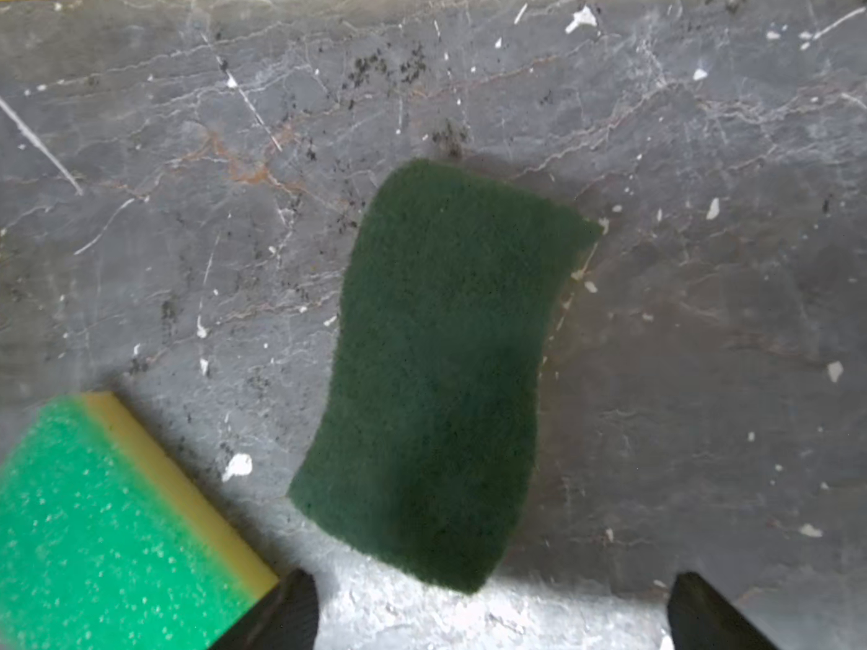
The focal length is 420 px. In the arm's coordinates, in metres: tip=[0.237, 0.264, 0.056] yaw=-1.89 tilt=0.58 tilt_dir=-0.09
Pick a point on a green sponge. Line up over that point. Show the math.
Green sponge: at (411, 481)
Going straight down, the gripper lands at: (503, 545)
Offset right in the picture ≈ -0.027 m
Offset up in the picture ≈ 0.017 m
Picture right, in the arm's axes = (cos(yaw), sin(yaw)) = (cos(-1.89), sin(-1.89)) = (-0.314, -0.949)
Picture up, in the arm's axes = (-sin(yaw), cos(yaw)) = (0.949, -0.314)
Move = offset right × picture right + offset up × picture up = -0.027 × (-0.314, -0.949) + 0.017 × (0.949, -0.314) = (0.025, 0.020) m
Target = tip + move = (0.237, 0.264) + (0.025, 0.020) = (0.262, 0.284) m
Length of the move = √(0.025² + 0.020²) = 0.032 m
Lined up to begin with (within 0.02 m)? 0.032 ≥ 0.02, so no
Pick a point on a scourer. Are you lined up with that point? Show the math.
Scourer: at (109, 574)
Going straight down, the gripper lands at: (503, 545)
Offset right in the picture ≈ -0.130 m
Offset up in the picture ≈ -0.014 m
Picture right, in the arm's axes = (cos(yaw), sin(yaw)) = (cos(-1.89), sin(-1.89)) = (-0.314, -0.949)
Picture up, in the arm's axes = (-sin(yaw), cos(yaw)) = (0.949, -0.314)
Move = offset right × picture right + offset up × picture up = -0.130 × (-0.314, -0.949) + (-0.014) × (0.949, -0.314) = (0.028, 0.128) m
Target = tip + move = (0.237, 0.264) + (0.028, 0.128) = (0.265, 0.392) m
Length of the move = √(0.028² + 0.128²) = 0.131 m
Lined up (within 0.02 m)? 0.131 ≥ 0.02, so no
